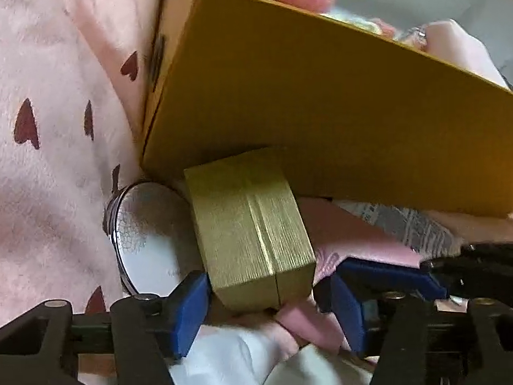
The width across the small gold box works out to 4.2 cm.
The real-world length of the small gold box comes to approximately 6.8 cm.
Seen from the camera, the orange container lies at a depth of 17.0 cm.
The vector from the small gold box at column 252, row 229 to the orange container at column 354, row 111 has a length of 6.5 cm.
